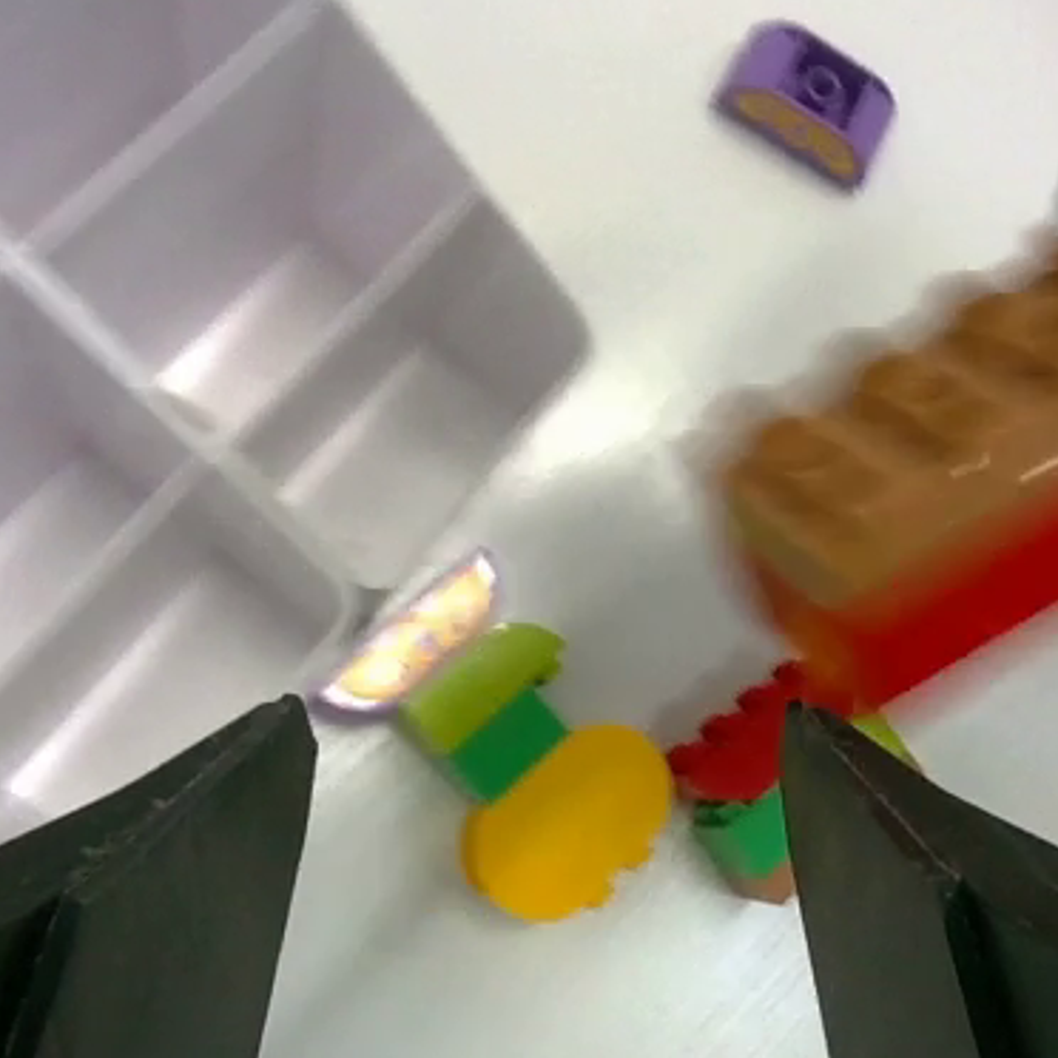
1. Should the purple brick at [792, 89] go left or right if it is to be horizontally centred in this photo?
left
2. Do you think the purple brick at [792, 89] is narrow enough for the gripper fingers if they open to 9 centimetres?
Yes
